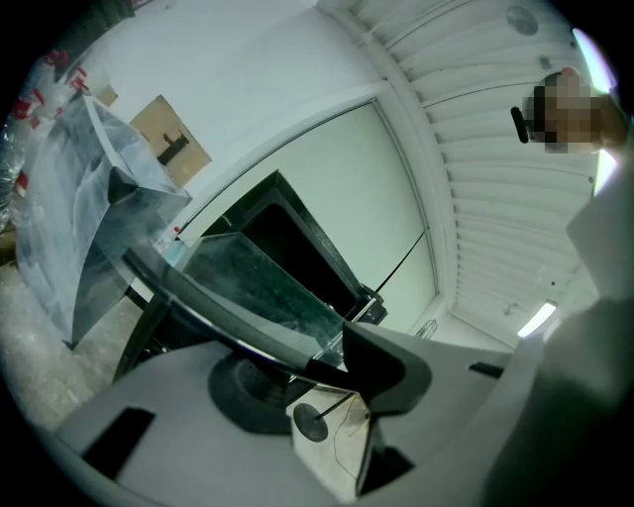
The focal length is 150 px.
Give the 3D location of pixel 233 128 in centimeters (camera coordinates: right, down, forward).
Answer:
(-45.6, -66.2, 60.5)

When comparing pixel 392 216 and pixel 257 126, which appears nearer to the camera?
pixel 257 126

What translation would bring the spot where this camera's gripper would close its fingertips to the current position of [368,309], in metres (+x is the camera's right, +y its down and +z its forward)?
(0.115, 0.092, 0.233)

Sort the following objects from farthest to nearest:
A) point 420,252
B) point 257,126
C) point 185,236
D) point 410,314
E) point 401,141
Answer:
point 410,314 → point 420,252 → point 401,141 → point 185,236 → point 257,126

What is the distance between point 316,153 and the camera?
101.5 cm

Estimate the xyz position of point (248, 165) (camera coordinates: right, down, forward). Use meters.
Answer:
(-0.452, -0.551, 0.840)

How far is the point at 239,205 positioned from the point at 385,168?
1.56 meters

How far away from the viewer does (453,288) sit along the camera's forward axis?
93.45 inches

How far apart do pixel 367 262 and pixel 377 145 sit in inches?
46.64

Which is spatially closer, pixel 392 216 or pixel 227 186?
pixel 227 186

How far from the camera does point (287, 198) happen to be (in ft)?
0.74

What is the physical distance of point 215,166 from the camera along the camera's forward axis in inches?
24.46

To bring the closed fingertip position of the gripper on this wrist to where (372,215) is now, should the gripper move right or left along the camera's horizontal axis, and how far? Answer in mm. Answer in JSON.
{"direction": "right", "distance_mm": 521}

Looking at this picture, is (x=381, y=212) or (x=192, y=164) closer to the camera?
(x=192, y=164)

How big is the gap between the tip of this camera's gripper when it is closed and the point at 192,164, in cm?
91.8

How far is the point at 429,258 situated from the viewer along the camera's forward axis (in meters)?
2.07

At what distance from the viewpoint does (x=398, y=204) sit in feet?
4.90

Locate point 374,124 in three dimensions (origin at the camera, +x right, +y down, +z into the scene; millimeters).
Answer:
(555, -1235, 1144)

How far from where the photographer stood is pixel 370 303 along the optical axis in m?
0.35

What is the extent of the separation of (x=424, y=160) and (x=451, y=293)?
2.74m

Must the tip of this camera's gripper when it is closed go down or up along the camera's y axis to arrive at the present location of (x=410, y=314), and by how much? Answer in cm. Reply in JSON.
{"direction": "down", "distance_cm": 105.2}

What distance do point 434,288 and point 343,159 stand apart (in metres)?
2.89

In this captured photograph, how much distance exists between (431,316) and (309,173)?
3194 millimetres

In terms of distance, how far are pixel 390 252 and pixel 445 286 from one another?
6.024ft

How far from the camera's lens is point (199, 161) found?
1.867ft

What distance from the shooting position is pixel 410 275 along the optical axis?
6.256 feet

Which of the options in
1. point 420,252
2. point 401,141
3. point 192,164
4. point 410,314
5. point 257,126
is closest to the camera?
point 192,164
